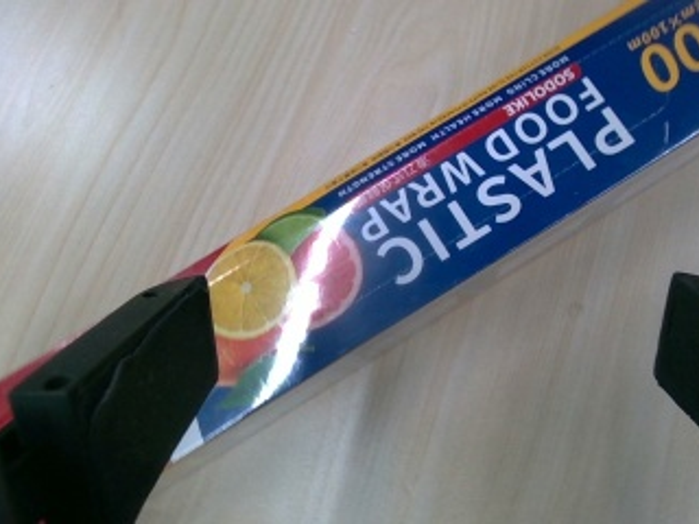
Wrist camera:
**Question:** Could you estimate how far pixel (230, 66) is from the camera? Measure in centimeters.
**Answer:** 23.6 cm.

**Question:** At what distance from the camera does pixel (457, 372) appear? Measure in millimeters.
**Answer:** 181 mm.

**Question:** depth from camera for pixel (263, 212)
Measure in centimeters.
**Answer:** 21.2 cm.

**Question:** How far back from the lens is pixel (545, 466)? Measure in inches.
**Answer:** 6.6 in.

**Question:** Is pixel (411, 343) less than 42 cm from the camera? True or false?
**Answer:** True.

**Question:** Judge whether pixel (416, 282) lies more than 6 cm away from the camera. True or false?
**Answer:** True.

